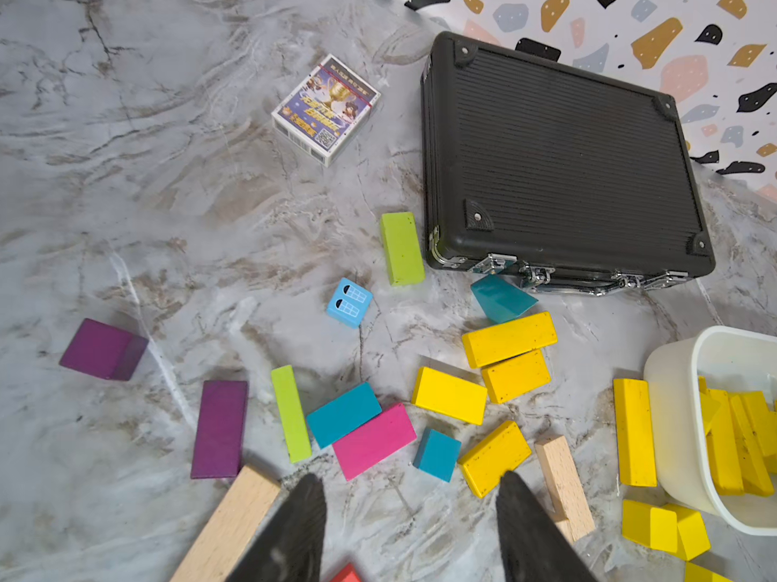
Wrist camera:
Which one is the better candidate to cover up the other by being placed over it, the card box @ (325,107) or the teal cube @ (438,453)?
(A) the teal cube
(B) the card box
B

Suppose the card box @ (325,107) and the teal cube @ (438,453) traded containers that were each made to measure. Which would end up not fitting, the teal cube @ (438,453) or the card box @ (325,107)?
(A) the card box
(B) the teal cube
A

